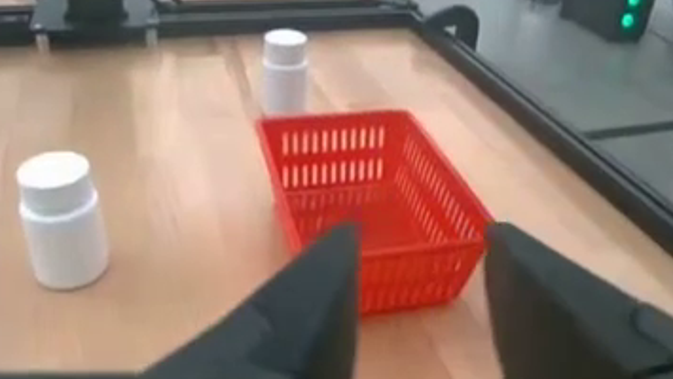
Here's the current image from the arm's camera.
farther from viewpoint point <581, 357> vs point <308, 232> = point <308, 232>
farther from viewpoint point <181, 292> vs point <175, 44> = point <175, 44>
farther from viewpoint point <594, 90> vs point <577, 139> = point <594, 90>
